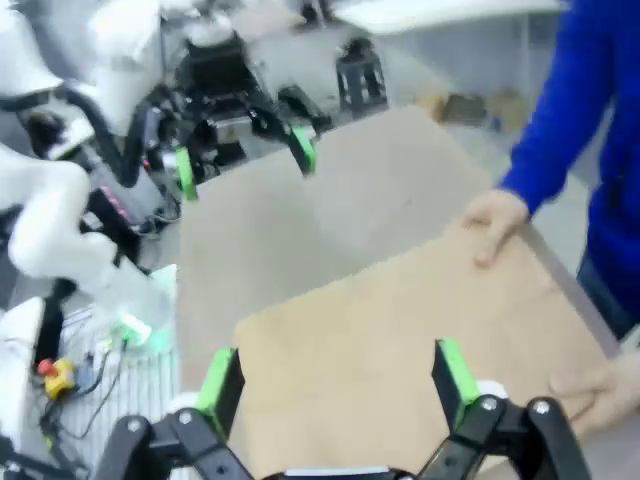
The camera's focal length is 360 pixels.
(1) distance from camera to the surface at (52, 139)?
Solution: 2037 millimetres
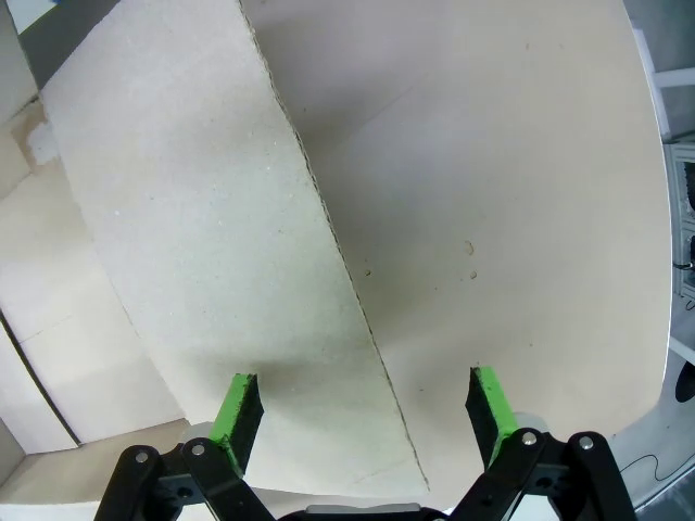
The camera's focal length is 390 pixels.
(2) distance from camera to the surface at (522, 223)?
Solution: 277 millimetres
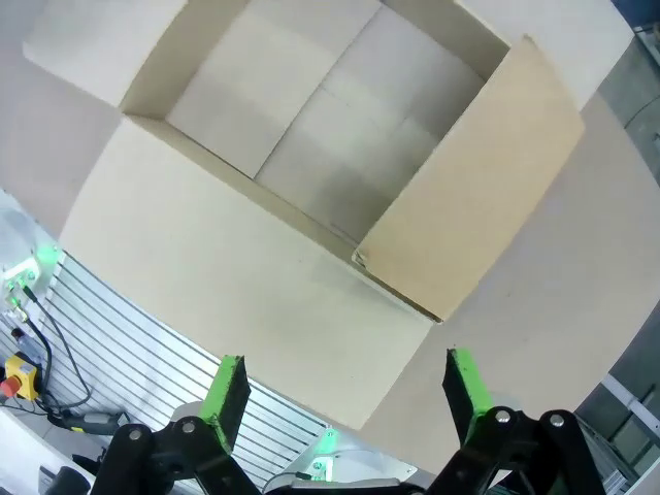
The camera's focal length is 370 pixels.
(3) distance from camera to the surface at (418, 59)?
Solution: 376 millimetres
